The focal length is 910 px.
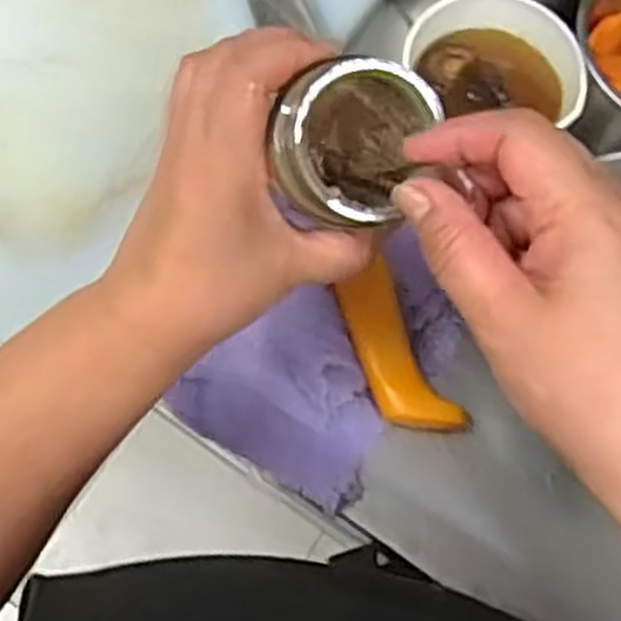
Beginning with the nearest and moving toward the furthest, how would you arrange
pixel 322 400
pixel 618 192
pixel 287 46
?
pixel 618 192 → pixel 287 46 → pixel 322 400

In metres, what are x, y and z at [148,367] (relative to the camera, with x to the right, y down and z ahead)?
(-0.062, 0.021, 0.361)

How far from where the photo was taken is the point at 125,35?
1.725 feet

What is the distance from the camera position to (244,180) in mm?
341

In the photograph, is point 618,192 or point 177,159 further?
point 177,159

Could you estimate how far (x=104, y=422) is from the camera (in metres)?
0.363

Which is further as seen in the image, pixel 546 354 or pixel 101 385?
pixel 101 385

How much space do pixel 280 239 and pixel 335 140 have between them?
0.045 metres

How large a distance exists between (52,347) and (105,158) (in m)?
0.178

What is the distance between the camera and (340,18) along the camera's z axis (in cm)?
53.8

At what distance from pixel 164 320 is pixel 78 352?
0.036 m

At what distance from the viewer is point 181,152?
1.153 ft

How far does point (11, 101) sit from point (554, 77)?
0.312 metres

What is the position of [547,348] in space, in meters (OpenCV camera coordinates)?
(0.070, 0.011, 0.274)

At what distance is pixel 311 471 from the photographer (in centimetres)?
47.4

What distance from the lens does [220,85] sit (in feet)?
1.099

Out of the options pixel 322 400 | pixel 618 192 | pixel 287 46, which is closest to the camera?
pixel 618 192

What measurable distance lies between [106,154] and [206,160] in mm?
188

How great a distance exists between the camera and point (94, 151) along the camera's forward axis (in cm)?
51.0

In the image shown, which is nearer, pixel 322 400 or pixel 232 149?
pixel 232 149

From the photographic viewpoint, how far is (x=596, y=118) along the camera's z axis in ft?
1.691

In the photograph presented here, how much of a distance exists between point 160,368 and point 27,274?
0.177m

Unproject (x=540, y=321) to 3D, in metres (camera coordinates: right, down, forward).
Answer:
(0.068, 0.003, 0.274)
